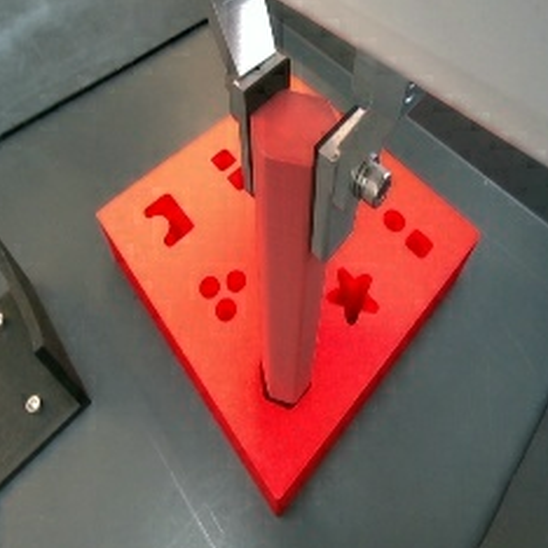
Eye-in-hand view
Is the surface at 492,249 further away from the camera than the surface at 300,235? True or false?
true
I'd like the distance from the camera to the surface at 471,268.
approximately 343 millimetres
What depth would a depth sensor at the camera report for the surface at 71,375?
approximately 264 millimetres
